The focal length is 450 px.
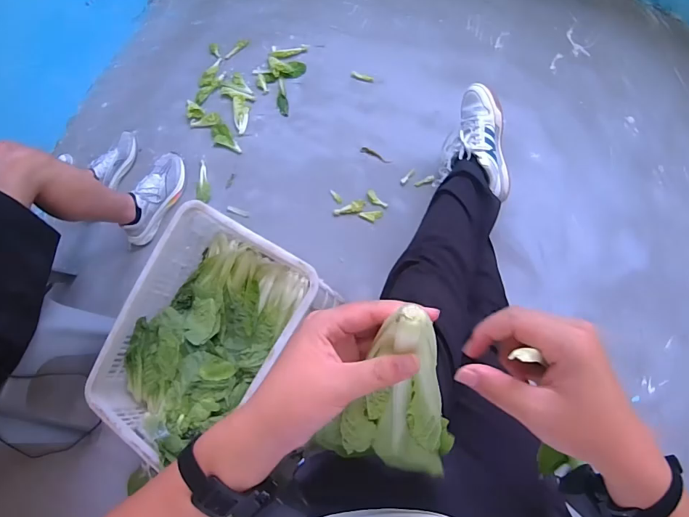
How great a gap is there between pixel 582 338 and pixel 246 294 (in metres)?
0.834

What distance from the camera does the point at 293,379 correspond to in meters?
0.295

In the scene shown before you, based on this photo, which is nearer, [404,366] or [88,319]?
[404,366]

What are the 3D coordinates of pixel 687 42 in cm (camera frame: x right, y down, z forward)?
(127.4, -83.8, 117.7)

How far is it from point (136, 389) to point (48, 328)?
25.9 centimetres

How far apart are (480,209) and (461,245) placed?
0.126 m

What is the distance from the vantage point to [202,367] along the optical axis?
0.903 meters

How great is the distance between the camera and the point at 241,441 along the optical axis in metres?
0.296

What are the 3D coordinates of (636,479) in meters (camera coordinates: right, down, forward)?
(0.202, 0.155, 0.237)

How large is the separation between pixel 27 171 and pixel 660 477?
110.7 cm

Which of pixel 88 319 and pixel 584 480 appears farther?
pixel 88 319

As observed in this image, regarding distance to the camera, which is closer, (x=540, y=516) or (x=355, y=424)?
(x=355, y=424)

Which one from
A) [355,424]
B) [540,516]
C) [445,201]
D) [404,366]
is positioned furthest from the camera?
[445,201]

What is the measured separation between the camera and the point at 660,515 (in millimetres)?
229

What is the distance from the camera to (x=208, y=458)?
298 mm

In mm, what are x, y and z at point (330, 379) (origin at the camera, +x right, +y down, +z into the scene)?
(-10, 80, 292)

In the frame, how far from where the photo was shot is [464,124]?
956mm

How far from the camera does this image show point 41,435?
2.997 ft

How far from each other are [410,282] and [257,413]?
0.421m

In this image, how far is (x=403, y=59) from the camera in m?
1.277

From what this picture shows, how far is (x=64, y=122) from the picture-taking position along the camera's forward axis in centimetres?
145.3

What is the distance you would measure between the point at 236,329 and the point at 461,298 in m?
0.530

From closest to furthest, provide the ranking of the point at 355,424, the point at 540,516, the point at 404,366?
the point at 404,366, the point at 355,424, the point at 540,516
